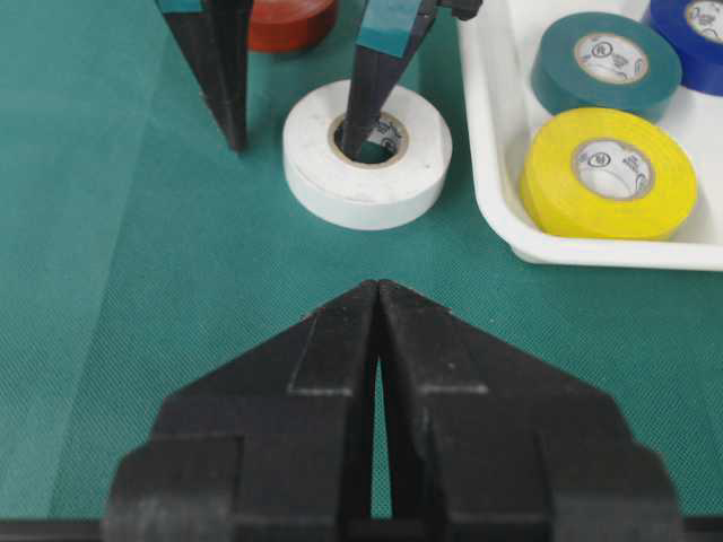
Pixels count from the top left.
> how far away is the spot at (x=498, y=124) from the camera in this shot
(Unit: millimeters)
Around 336 mm.
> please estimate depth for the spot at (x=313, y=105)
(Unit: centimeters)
About 33.4 cm from the camera.
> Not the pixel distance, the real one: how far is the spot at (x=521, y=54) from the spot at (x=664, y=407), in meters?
approx 0.199 m
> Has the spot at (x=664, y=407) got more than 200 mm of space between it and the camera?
Yes.
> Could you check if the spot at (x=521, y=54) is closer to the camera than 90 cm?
Yes.
